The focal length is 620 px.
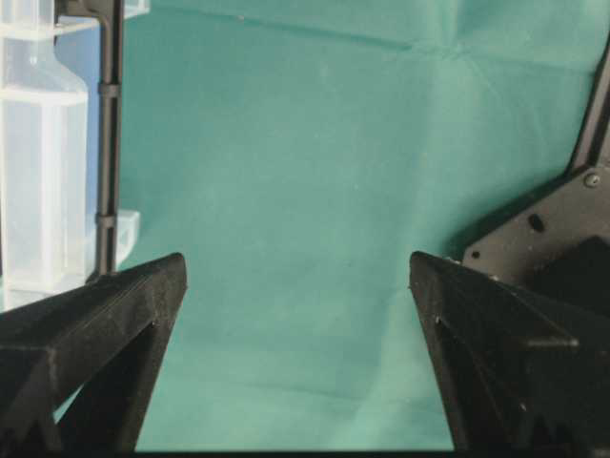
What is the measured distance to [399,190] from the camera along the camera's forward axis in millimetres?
383

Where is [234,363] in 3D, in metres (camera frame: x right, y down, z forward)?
(-0.047, 0.086, 0.434)

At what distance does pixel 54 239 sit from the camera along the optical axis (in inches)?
9.36

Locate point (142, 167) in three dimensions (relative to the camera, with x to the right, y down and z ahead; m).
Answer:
(-0.097, -0.045, 0.377)

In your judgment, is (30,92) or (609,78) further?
(609,78)

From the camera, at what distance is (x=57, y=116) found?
0.22m

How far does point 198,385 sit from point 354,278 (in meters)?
0.14

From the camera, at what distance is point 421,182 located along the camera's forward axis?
14.98 inches

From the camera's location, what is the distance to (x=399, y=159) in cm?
37.5

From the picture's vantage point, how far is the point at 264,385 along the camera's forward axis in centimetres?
44.2

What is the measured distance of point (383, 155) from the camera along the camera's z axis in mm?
374

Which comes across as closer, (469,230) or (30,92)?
(30,92)

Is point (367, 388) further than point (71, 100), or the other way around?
point (367, 388)

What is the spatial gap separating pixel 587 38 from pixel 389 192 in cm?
13.9

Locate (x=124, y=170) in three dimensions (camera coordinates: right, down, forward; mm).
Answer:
(-108, -43, 377)

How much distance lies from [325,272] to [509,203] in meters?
0.12

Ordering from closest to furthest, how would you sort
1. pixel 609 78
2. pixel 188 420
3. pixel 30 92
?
pixel 30 92 < pixel 609 78 < pixel 188 420

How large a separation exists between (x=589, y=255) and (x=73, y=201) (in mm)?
290

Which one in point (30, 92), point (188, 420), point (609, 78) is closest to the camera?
point (30, 92)

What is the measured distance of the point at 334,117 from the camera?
36.6cm

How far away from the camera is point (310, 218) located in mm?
392

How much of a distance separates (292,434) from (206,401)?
69 millimetres

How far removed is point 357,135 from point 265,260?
10.1 cm
